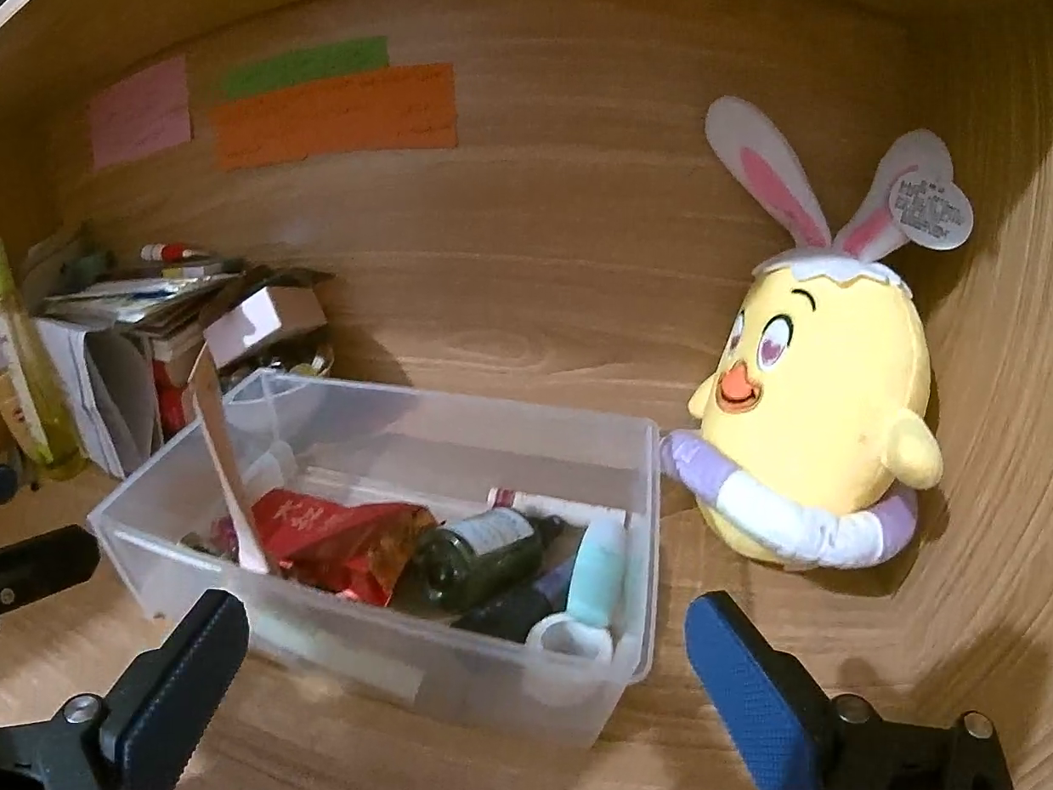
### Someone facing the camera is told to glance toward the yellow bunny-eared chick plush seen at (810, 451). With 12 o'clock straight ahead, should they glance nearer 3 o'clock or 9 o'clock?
9 o'clock

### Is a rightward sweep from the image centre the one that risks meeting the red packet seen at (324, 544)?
no

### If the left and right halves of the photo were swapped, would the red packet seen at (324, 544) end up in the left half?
no

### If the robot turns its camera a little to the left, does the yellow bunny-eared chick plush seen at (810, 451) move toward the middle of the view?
no

